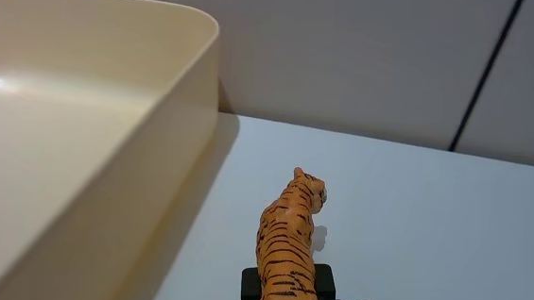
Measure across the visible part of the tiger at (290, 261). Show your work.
Actual size ≈ 2.5 cm
Endpoints: (256, 260), (313, 262)
Size in pixels = √((313 - 256)² + (262 - 260)²) = 57 px
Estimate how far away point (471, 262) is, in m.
0.221
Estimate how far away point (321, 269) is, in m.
0.167
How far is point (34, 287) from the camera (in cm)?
11.9
